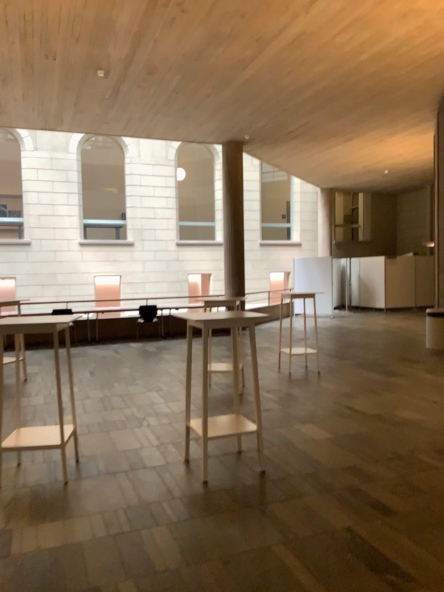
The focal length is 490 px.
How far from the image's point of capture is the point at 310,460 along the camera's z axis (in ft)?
12.7

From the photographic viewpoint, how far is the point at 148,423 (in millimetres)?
4836

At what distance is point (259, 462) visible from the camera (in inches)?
150

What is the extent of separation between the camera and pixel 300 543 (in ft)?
8.83

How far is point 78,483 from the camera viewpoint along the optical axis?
3.51m

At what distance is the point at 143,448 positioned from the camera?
4176mm

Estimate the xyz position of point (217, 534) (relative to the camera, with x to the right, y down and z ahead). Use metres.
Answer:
(-0.03, 1.37, 2.80)

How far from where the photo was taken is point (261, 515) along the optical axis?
300cm

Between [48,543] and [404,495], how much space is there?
2254 mm

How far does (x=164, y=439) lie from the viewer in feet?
14.4

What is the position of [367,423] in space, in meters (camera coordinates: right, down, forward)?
(1.39, 1.24, 4.73)

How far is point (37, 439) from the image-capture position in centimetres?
363

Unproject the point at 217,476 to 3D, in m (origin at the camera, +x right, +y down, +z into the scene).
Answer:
(-0.04, 1.33, 3.58)

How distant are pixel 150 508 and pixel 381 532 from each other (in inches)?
55.2
